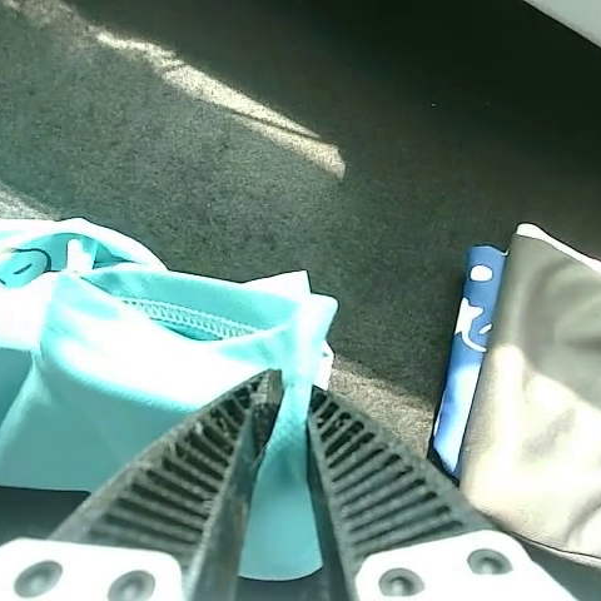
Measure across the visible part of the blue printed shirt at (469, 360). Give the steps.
Real size ≈ 1.7 cm
Edges: (450, 357), (480, 363)
Apparent size = √((480 - 450)² + (363 - 357)²) = 31 px
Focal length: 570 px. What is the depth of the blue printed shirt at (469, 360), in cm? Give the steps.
Distance from the camera = focal length · real size / apparent size = 570 · 1.7 / 31 = 31.3 cm
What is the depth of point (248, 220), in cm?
34.3
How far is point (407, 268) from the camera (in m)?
0.351
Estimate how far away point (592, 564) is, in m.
0.267
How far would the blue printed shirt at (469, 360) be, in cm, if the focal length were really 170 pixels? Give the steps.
Distance from the camera = focal length · real size / apparent size = 170 · 1.7 / 31 = 9.3 cm
